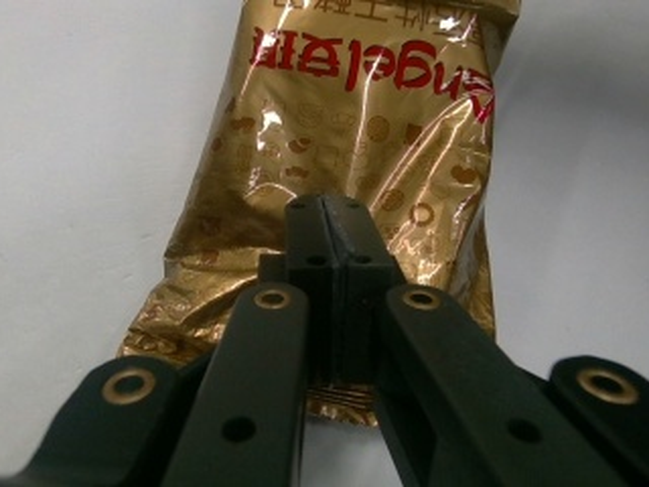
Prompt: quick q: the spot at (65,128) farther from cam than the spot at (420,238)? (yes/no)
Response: yes

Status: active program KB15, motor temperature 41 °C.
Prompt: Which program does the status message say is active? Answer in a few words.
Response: KB15

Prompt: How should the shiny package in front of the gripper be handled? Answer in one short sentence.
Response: Grip it gently so the thin wrapper doesn't tear and the contents aren't crushed.

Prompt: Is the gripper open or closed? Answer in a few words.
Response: It is closed.

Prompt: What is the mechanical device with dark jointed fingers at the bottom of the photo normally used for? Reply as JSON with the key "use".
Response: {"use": "grasping and holding objects"}

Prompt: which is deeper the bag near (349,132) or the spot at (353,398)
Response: the bag near (349,132)

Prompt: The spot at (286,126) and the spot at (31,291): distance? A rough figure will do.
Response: 82 mm

